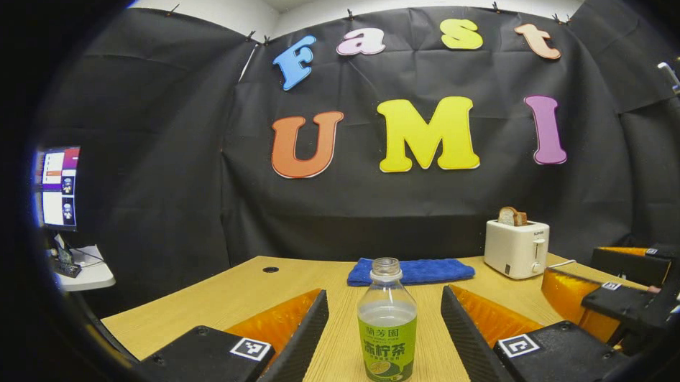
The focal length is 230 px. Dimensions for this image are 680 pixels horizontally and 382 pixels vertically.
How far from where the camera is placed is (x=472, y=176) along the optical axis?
62.9 centimetres

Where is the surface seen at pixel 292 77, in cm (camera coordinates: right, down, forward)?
(-23.7, -57.9, 92.1)

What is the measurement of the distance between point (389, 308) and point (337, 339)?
8.25 inches

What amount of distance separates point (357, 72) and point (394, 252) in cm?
78.5

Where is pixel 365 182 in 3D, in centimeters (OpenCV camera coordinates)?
(8.1, -3.0, 73.2)

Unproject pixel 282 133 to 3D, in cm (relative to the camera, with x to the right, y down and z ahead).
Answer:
(-23.6, -25.7, 86.9)

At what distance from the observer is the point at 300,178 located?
81.1 centimetres

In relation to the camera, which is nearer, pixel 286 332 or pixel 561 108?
pixel 286 332

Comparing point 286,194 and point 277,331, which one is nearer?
point 277,331

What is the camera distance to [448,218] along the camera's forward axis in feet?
2.10

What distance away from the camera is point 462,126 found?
0.65m

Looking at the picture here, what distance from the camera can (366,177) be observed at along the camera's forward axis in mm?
733

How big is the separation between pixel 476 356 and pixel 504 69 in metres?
1.01

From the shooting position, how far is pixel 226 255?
86.2 cm

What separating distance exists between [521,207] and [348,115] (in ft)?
2.34

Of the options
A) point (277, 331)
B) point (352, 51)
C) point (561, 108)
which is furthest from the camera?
point (352, 51)

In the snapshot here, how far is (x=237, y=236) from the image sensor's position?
2.873 ft

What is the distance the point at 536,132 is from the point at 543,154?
0.304 feet

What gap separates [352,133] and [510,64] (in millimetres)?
732

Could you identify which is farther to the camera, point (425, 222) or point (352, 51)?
point (352, 51)

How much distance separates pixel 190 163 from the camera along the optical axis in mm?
770

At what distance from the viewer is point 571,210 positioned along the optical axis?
0.48 meters

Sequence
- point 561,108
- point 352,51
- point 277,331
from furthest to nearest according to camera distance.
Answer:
point 352,51 > point 561,108 > point 277,331
